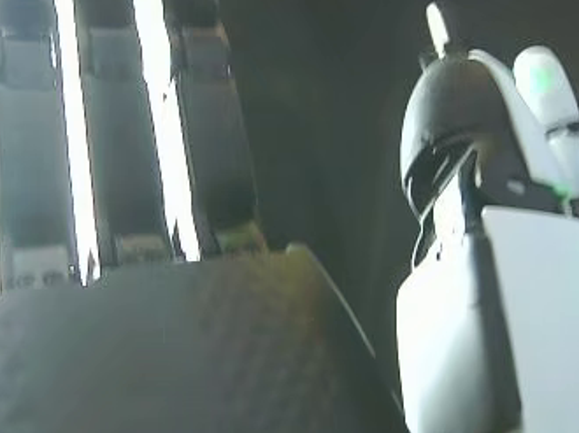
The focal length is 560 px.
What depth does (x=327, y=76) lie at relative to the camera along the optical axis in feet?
2.733

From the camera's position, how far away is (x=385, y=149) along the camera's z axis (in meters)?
0.899

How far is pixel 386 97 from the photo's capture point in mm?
882

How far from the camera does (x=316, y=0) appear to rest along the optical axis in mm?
775

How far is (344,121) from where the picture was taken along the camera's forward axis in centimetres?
88.5

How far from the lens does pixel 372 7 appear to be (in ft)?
2.770

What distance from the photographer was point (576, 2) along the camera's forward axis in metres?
0.756
